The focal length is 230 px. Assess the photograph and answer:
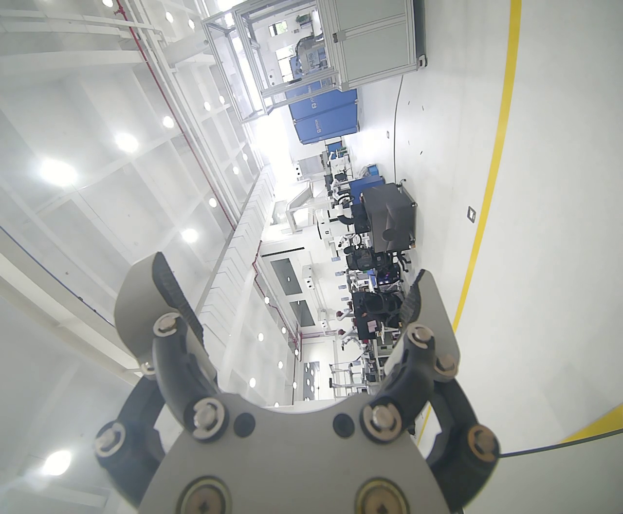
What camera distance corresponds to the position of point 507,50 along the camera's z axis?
0.943m

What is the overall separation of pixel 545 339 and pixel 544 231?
1.717ft

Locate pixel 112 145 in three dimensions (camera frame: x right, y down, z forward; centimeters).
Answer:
(-315.7, -192.7, 375.4)

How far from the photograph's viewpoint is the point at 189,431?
66mm

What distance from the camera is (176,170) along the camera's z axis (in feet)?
16.913

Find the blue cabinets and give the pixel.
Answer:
[323, 114]

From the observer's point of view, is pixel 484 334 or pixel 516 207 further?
pixel 484 334

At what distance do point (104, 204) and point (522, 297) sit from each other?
5.009 meters

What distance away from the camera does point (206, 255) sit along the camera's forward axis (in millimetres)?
5741

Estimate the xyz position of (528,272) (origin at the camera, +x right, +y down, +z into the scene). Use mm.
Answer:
(1159, 64, 1110)

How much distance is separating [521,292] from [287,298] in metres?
6.990

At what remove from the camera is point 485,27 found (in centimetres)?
102.4

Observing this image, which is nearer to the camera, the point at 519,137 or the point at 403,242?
the point at 519,137

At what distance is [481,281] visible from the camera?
1.631 metres

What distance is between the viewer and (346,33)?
1670 millimetres

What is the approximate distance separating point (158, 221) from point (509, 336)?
17.787 feet

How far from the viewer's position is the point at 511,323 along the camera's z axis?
4.327 ft

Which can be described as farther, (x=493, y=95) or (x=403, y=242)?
(x=403, y=242)
